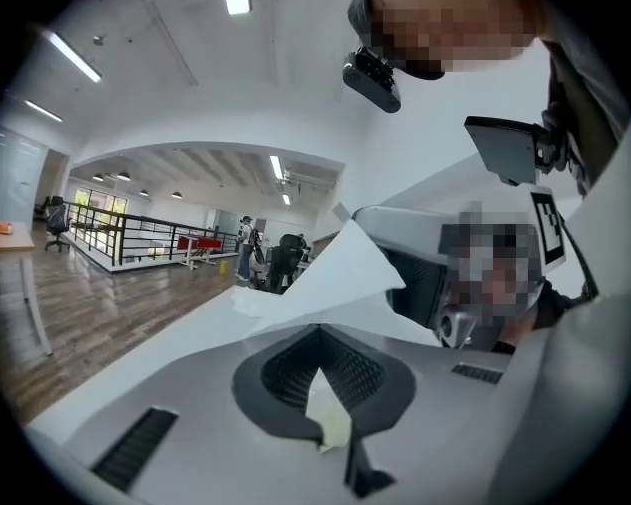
The spot at <222, 198> lies at roughly 17.1 feet from the camera.
Taking depth into account, the spot at <345, 155> and the spot at <436, 199> are 4.3 feet apart.
The camera sees the spot at <194, 340> at a depth of 1.1 feet.
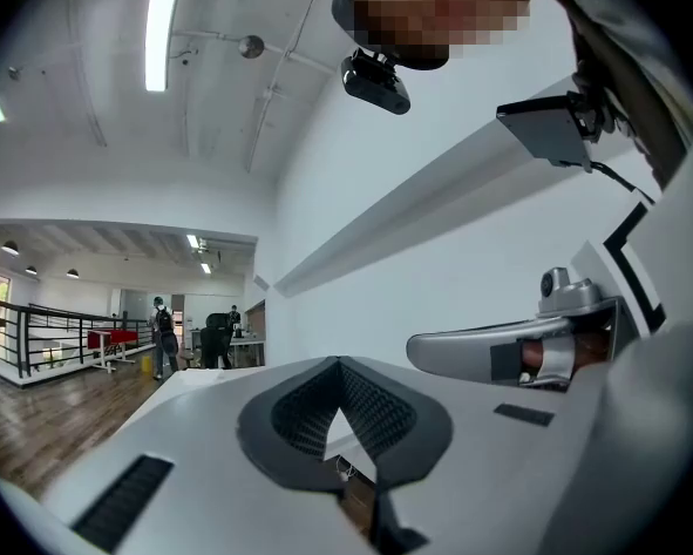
The spot at <196, 144> lies at roughly 4.8 feet from the camera.
Taking depth into account, the spot at <196, 144> and the spot at <246, 183> are 2.8 feet apart.
The camera sees the spot at <246, 183> at a depth of 6.8 feet.
